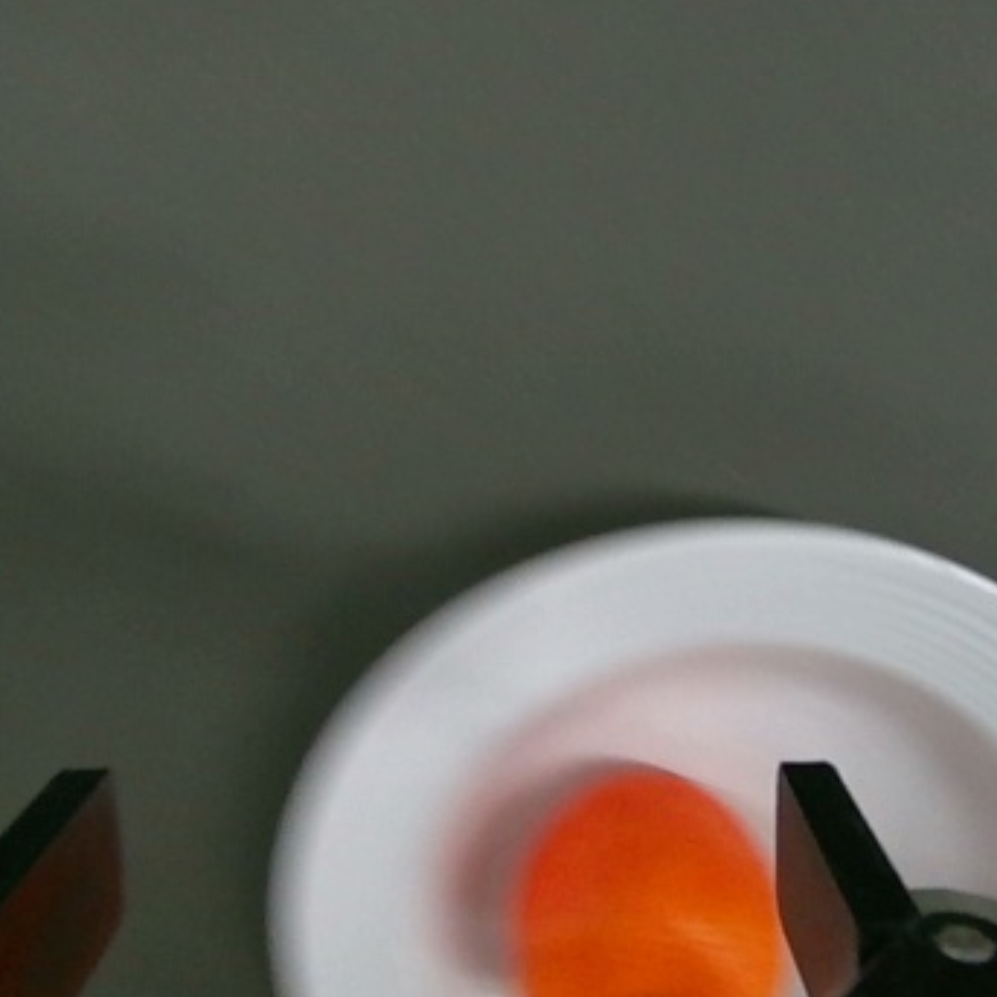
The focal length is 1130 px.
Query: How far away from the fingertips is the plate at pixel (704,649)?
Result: Looks like 11.2 centimetres.
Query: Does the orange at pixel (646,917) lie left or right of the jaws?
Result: Pretty sure it's right.
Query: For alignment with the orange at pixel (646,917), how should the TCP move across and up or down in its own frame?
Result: Shift 3.7 centimetres right and 5.5 centimetres down.
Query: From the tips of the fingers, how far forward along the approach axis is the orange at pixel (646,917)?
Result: 7.7 centimetres forward.
